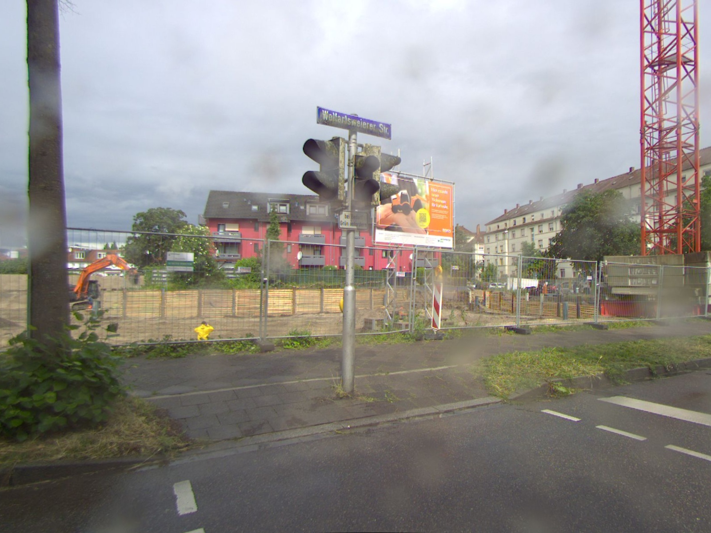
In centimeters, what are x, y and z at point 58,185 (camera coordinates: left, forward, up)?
(277, 423, 72)

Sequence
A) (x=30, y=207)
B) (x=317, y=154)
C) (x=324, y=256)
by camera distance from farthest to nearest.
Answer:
(x=324, y=256) > (x=317, y=154) > (x=30, y=207)

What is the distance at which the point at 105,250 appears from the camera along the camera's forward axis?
47476mm

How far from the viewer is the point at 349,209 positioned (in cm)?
568

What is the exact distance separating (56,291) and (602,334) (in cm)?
1091

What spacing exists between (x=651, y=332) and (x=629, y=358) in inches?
193

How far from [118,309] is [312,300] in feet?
57.4

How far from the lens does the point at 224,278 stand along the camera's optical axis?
45345 mm

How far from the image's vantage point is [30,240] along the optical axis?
157 inches

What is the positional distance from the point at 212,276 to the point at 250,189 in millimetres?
25121

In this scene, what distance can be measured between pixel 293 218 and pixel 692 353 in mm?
55617

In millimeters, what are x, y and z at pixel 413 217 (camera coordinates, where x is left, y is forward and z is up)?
(-1742, 13045, 1407)

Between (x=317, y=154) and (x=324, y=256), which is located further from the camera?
(x=324, y=256)

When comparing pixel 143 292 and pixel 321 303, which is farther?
pixel 321 303

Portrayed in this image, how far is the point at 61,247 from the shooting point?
13.7 ft

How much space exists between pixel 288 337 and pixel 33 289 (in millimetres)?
4949

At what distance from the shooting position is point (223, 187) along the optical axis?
212ft

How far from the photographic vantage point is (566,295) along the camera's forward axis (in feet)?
140

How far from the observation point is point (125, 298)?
125 ft

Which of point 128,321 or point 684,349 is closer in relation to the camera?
point 684,349

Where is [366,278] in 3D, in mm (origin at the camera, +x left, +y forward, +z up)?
(-1377, 51034, -1361)

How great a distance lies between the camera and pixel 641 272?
22179 millimetres

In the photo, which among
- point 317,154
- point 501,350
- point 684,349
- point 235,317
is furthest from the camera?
point 235,317
